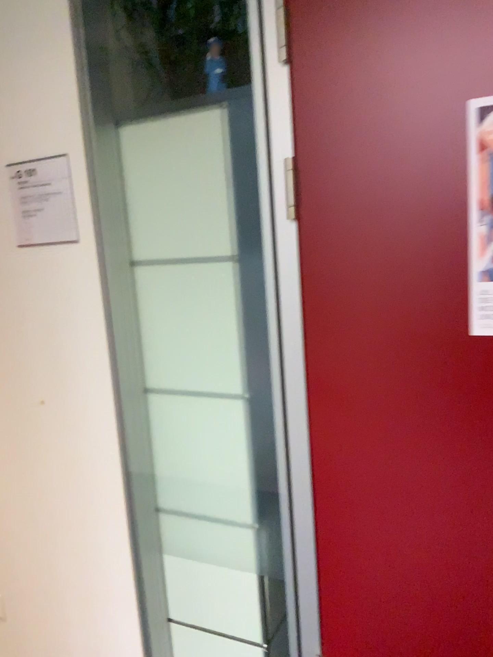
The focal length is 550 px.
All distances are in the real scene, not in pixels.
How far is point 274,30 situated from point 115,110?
1.71 ft

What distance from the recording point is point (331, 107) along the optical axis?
1065 millimetres

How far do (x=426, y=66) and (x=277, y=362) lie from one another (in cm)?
64

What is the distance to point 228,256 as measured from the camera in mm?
1341

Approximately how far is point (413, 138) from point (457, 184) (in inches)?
4.6

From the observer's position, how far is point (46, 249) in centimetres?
145

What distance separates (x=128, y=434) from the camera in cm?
147

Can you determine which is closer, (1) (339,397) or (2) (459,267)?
(2) (459,267)

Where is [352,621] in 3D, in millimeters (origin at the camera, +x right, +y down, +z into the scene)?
(240, 676, 1239)

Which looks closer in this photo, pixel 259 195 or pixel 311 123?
pixel 311 123

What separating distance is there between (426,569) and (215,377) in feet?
2.13

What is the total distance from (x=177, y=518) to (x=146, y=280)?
680 mm

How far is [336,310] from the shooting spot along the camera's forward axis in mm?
1135

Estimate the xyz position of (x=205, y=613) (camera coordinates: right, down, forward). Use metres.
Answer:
(-0.11, 0.84, 1.58)

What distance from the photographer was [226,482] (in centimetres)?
146

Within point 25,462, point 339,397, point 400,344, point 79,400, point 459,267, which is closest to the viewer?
point 459,267

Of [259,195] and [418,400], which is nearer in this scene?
[418,400]

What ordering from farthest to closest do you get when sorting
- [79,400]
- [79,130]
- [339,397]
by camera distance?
[79,400] > [79,130] > [339,397]

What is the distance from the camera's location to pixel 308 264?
114cm

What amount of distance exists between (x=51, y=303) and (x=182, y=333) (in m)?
0.37

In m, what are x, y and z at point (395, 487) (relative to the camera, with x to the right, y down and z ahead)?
(0.31, 0.35, 1.14)

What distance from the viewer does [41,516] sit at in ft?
5.39

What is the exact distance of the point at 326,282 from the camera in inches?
44.6
